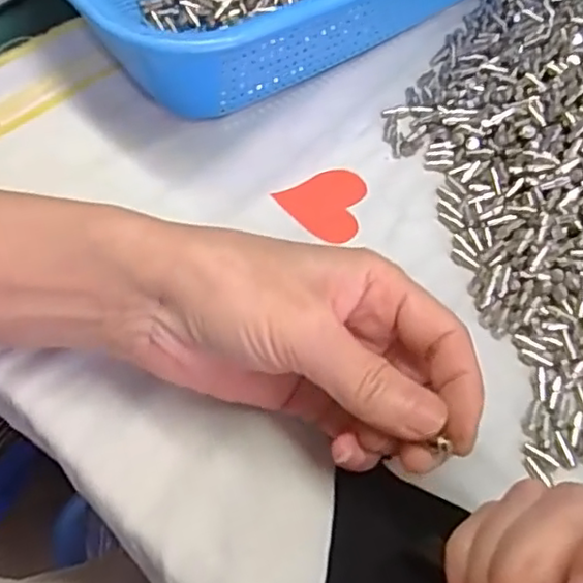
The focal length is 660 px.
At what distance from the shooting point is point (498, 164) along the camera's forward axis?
29.8cm

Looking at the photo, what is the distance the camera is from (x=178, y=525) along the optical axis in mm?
241

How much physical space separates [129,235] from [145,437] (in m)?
0.080

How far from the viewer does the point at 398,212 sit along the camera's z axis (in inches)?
11.70

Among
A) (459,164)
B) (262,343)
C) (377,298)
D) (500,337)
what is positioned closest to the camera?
(262,343)

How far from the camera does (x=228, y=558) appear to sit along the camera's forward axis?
23.5 centimetres

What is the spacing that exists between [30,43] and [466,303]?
26.5 centimetres

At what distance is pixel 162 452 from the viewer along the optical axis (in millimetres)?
252

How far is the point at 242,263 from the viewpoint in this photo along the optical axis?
206 mm

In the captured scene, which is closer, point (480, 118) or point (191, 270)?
point (191, 270)

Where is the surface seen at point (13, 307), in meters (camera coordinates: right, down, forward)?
(-0.093, 0.004, 0.233)

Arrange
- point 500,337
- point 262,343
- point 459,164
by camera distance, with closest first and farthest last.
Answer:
point 262,343 → point 500,337 → point 459,164

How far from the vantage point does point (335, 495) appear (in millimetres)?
240

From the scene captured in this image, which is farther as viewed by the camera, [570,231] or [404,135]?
[404,135]

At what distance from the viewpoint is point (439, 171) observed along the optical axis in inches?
12.11

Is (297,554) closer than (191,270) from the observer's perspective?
No

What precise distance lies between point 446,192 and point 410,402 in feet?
0.430

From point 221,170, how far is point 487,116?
0.425 ft

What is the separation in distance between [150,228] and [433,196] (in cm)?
14.1

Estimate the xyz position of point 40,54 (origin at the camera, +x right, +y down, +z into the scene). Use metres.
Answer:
(-0.133, -0.126, 0.346)

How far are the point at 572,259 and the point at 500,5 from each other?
6.67 inches

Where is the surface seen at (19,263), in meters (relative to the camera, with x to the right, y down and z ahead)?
(-0.090, -0.010, 0.227)

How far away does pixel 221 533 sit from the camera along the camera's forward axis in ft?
0.781
